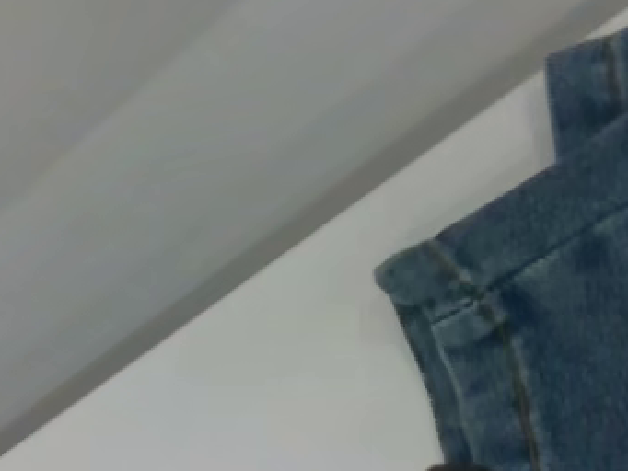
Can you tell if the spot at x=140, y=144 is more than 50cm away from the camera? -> No.
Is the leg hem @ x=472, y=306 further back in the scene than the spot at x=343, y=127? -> No.
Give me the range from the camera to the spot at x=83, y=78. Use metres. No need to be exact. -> That's 0.31m.
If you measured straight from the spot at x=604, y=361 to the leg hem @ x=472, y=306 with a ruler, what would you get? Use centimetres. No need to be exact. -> It's about 3cm.
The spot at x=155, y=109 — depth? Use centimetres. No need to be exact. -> That's 32cm.
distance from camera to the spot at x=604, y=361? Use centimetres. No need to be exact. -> I'd estimate 25cm.
